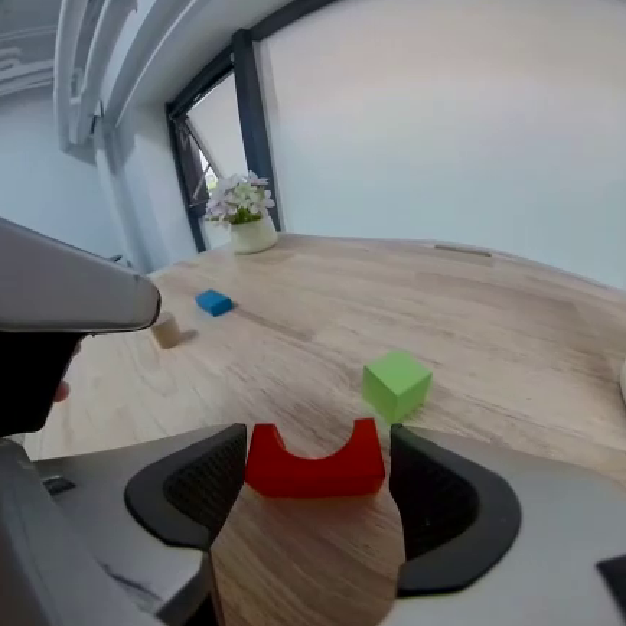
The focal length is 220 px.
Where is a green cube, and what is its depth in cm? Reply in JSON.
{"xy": [395, 381], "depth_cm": 11.4}
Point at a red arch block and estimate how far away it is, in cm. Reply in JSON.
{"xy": [354, 470], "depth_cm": 8.6}
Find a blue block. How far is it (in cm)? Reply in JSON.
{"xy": [212, 302], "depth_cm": 26.3}
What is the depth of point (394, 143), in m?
0.623
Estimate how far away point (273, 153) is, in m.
0.909
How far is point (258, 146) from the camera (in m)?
0.853
